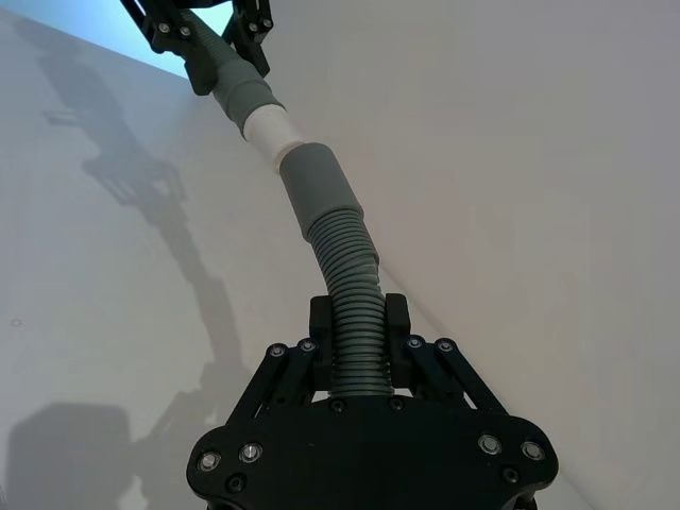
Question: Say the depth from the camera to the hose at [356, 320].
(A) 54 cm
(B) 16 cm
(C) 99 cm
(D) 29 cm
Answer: (B) 16 cm

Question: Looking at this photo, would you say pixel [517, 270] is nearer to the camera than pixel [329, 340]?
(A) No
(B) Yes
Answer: (A) No

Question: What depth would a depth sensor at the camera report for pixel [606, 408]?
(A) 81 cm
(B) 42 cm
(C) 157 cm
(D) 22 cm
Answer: (B) 42 cm

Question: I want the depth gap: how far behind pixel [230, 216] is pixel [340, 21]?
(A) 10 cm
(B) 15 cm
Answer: (B) 15 cm

